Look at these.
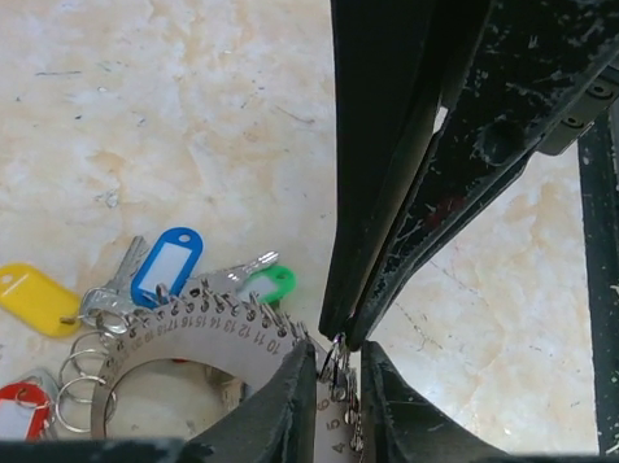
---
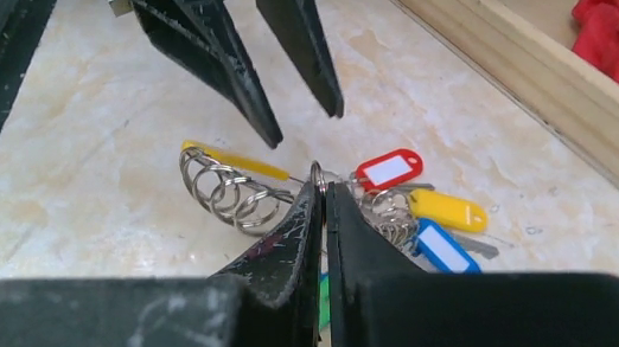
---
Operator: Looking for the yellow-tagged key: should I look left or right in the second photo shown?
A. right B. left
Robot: A. right
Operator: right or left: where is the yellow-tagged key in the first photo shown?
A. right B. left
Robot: B. left
